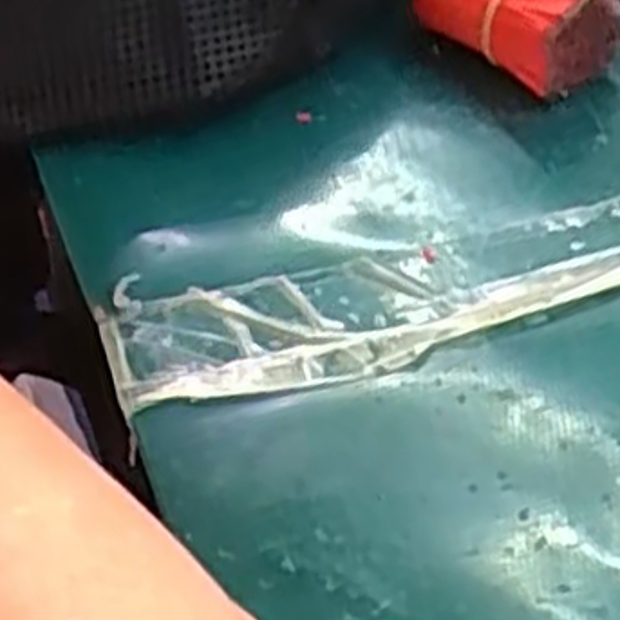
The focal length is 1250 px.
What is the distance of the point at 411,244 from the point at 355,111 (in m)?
0.074

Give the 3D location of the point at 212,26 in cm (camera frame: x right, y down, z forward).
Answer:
(-3.1, -9.1, 40.3)

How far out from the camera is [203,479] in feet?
0.965

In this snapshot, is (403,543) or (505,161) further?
(505,161)

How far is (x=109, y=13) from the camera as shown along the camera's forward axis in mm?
408

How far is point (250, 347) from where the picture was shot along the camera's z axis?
0.331 m

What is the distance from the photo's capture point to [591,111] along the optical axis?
40.9 cm

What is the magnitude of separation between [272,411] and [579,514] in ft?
0.256

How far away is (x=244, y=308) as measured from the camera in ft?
1.121

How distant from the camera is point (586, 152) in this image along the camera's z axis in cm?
39.5

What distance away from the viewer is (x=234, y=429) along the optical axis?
30.6 cm

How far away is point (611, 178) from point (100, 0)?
17.0cm

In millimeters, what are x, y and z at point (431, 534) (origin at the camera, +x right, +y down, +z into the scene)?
(27, 50, 280)

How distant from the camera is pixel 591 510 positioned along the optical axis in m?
0.286

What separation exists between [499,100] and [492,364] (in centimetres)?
12.6

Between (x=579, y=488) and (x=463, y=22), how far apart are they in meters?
0.188

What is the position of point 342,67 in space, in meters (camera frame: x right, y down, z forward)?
(0.011, -0.082, 0.427)

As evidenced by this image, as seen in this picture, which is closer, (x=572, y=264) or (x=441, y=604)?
(x=441, y=604)

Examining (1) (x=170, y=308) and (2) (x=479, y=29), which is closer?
(1) (x=170, y=308)

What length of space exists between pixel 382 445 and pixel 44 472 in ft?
0.310

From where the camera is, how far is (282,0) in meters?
0.407

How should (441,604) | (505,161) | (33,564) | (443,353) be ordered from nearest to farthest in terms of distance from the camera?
(33,564) < (441,604) < (443,353) < (505,161)

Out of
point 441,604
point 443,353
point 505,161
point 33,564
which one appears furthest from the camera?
point 505,161
